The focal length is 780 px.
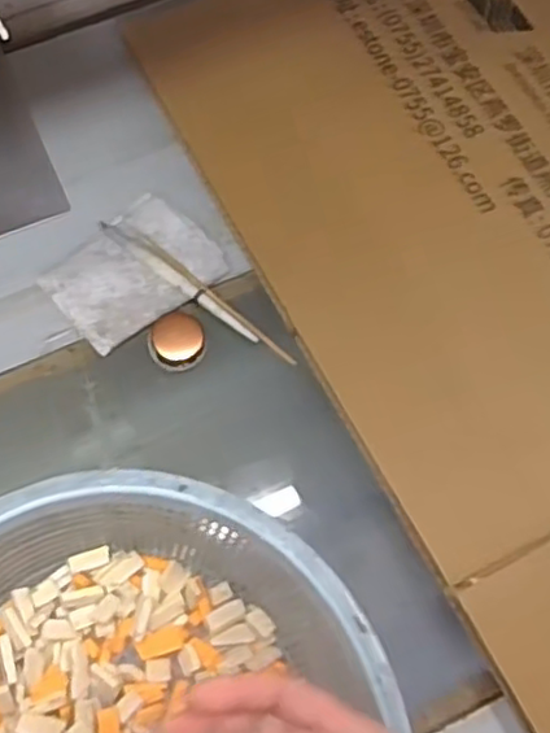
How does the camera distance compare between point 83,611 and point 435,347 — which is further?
point 435,347

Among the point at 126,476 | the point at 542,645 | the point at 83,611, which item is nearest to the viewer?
the point at 126,476

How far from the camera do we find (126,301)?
19.91 inches

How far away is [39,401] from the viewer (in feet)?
1.613

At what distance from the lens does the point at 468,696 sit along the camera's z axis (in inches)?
18.67

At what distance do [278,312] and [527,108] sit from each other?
236mm

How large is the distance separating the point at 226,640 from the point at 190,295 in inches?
8.31

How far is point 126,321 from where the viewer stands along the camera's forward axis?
1.644 ft

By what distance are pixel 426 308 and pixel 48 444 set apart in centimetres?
26.0

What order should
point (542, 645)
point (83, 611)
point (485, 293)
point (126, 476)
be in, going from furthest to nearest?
1. point (485, 293)
2. point (542, 645)
3. point (83, 611)
4. point (126, 476)

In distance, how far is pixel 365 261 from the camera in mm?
521

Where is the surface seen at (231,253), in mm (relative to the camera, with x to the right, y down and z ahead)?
(-32, -78, 528)

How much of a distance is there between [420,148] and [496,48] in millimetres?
106

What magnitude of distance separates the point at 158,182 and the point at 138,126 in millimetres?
49

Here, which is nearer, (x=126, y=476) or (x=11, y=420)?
(x=126, y=476)

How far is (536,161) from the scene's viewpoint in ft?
1.858

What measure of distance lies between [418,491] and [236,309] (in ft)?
0.518

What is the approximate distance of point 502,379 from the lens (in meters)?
0.527

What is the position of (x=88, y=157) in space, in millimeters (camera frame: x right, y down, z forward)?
(-136, -153, 544)

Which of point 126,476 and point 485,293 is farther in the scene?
point 485,293

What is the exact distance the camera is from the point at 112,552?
1.467 feet

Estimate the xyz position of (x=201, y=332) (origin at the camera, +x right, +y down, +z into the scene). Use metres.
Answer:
(-0.048, -0.022, 0.492)

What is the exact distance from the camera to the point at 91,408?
1.615 feet
